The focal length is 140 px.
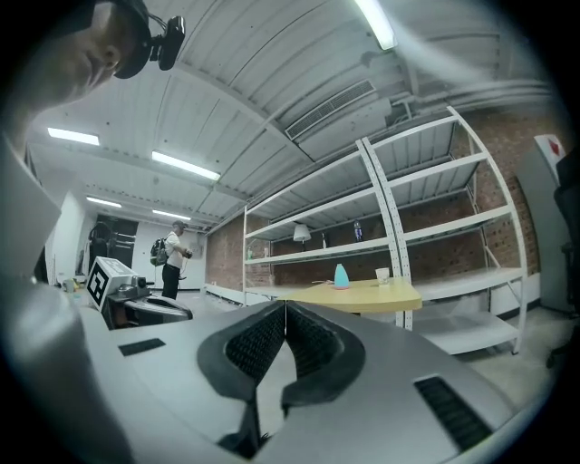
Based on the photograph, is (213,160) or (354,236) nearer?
(354,236)

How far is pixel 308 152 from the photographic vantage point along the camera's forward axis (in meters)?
1.91

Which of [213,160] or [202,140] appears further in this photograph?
[213,160]

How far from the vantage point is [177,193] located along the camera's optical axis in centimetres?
303.2

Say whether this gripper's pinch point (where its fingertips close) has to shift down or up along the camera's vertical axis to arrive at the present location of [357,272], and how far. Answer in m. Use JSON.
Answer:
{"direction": "down", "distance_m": 0.422}

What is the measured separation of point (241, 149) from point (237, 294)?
3.24 metres

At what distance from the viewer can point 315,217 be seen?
153.9 centimetres

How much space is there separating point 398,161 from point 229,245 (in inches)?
167.04

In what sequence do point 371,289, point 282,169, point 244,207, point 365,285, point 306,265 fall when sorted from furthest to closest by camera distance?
point 244,207 > point 282,169 > point 306,265 > point 365,285 > point 371,289

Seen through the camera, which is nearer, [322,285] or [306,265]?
[322,285]

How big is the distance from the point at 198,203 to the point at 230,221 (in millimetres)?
1132

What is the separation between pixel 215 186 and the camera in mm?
2784

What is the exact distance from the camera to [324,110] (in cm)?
131.5

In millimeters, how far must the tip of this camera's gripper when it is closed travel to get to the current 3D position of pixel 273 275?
2491

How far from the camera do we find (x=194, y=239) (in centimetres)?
536.3

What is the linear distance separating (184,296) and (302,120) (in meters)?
5.36

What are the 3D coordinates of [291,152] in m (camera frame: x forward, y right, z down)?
(2.262, 0.071, -1.459)

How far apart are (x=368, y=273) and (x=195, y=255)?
246.16 inches

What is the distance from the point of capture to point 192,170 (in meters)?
1.90

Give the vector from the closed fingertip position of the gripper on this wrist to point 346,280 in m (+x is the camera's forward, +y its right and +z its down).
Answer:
(0.597, 0.335, 0.208)

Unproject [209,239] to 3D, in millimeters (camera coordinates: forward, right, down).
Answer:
(5502, -3377, 272)

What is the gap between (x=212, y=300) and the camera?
3468mm

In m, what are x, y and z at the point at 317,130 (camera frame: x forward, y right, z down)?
(1.583, 0.411, -1.409)

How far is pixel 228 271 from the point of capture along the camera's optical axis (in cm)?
377.8

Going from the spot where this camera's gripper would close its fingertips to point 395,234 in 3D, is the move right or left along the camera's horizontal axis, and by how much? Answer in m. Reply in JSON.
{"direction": "right", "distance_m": 0.796}

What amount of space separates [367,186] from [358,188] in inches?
4.84

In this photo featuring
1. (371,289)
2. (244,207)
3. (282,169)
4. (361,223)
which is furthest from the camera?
(244,207)
